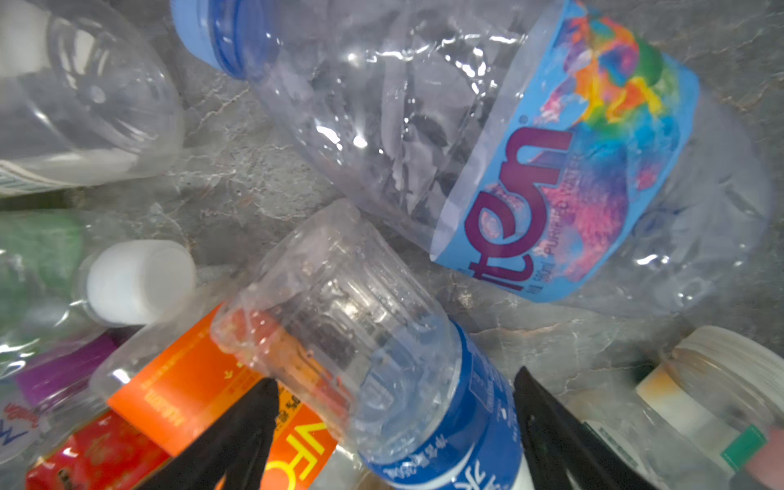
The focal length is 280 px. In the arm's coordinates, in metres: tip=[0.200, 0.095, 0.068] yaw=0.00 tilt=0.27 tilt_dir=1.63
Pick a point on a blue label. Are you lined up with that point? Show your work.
Blue label: at (584, 162)
Spot straight below the gripper: (394, 313)
Offset right in the image ~ 0.056 m
Offset up in the image ~ 0.072 m
Image right, in the arm's axes = (cos(yaw), sin(yaw)) = (cos(0.00), sin(0.00)) = (1.000, 0.000)
Image up, in the arm's axes = (-sin(yaw), cos(yaw)) = (0.000, 1.000)
Move = offset right * image right + offset up * image up = 0.056 * (1.000, 0.000) + 0.072 * (0.000, 1.000) = (0.056, 0.072) m
Target = tip + move = (0.200, 0.095) + (0.056, 0.072) = (0.256, 0.167) m
Length of the move = sqrt(0.056**2 + 0.072**2) = 0.091 m
Lined up (within 0.02 m)? 0.091 >= 0.02, so no
